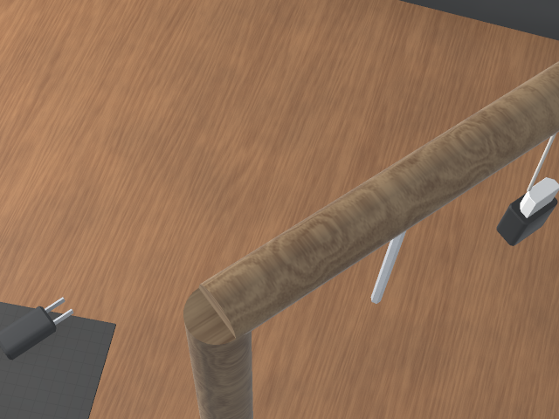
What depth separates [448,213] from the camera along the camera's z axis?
0.882m

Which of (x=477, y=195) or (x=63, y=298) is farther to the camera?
(x=477, y=195)

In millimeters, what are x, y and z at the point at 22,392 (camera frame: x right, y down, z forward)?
(-198, 141, 796)

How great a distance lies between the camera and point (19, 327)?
0.804 meters

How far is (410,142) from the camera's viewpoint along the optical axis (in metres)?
0.917

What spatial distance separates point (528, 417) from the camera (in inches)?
31.33

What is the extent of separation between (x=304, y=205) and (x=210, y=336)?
1.734 feet

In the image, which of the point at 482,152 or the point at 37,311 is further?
the point at 37,311

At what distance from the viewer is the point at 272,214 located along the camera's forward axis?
34.62 inches

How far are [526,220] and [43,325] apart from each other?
0.441m

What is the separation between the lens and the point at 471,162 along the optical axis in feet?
1.261

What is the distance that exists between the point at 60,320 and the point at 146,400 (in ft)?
0.309

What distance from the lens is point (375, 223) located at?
37.1 centimetres

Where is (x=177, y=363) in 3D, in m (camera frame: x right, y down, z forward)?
(-0.080, 0.121, 0.813)

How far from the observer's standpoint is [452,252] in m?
0.864

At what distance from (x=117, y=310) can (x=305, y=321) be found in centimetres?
15.2

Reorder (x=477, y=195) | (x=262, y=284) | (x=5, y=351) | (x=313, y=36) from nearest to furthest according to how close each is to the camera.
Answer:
(x=262, y=284) < (x=5, y=351) < (x=477, y=195) < (x=313, y=36)

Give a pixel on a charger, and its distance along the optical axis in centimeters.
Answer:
(30, 330), 80.3 centimeters
